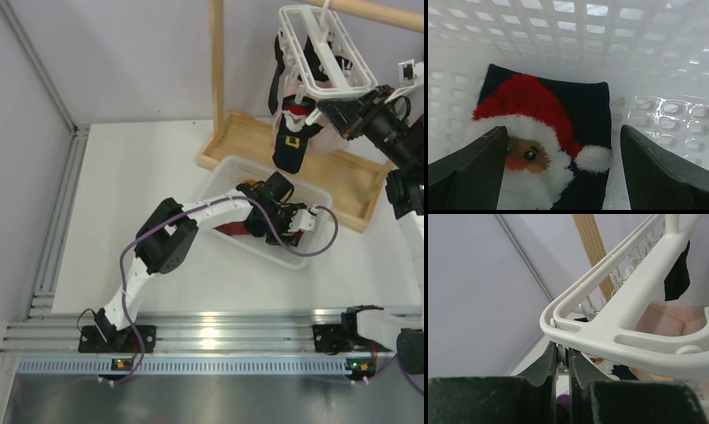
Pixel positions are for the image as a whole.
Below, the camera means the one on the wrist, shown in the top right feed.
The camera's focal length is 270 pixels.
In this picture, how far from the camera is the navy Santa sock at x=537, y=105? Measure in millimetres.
145 millimetres.
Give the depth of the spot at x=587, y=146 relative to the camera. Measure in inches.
5.9 inches.
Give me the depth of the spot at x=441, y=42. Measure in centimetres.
13.8 centimetres.
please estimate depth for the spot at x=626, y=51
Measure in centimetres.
11.5 centimetres.
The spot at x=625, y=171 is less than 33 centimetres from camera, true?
Yep.
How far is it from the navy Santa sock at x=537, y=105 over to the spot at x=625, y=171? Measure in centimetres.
5.7 centimetres.
